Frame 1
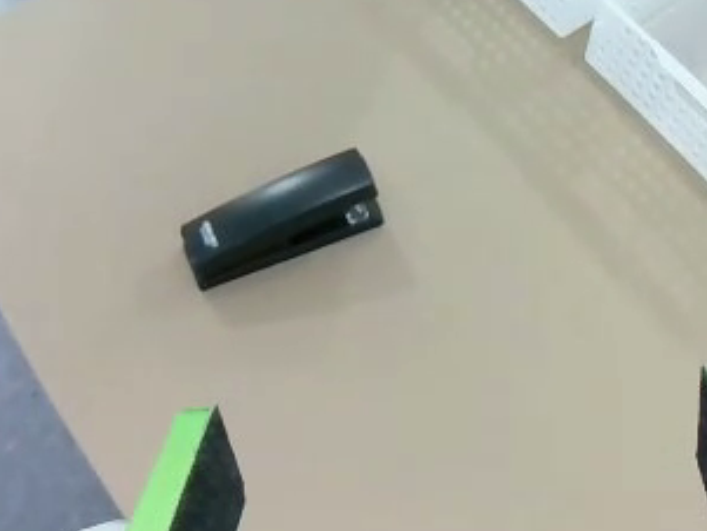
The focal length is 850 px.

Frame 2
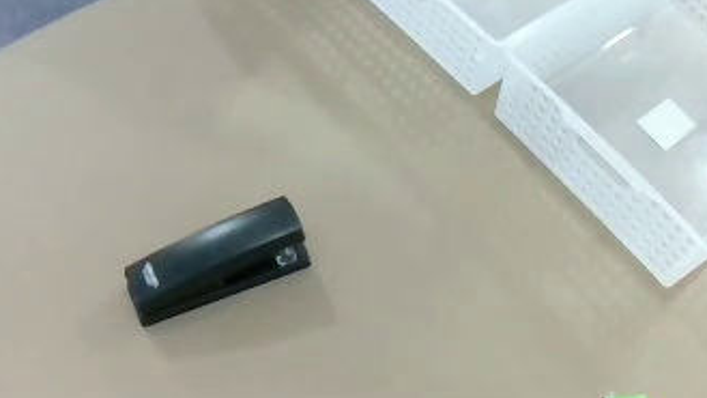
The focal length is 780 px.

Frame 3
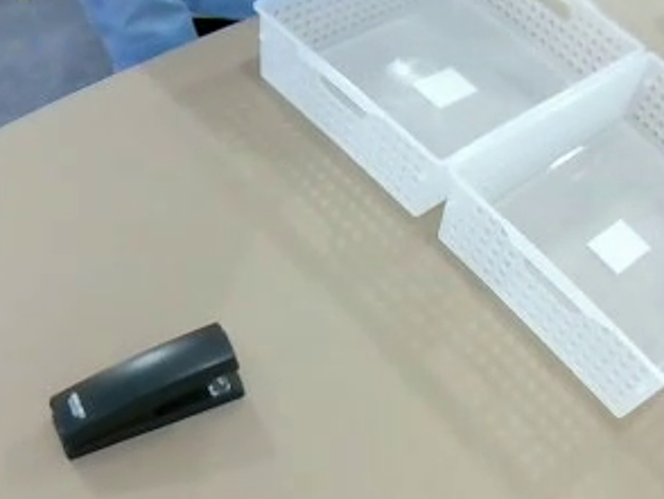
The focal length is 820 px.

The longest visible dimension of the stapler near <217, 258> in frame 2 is 4 inches.
